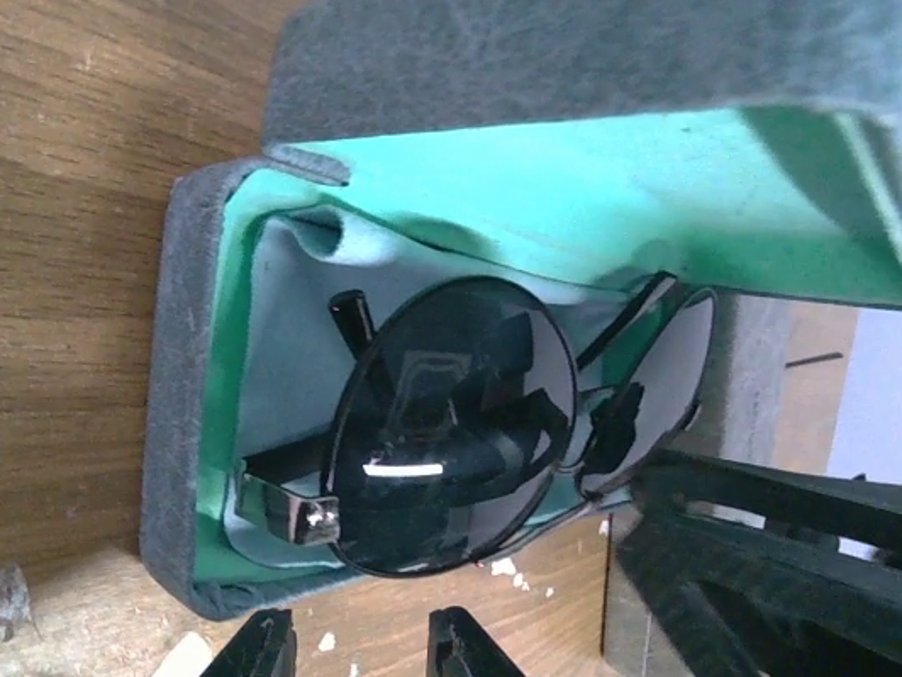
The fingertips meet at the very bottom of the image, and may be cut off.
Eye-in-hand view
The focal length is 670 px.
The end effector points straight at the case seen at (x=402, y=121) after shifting 0.1 inches right and 2.7 inches up.
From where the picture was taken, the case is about 2.5 inches away.
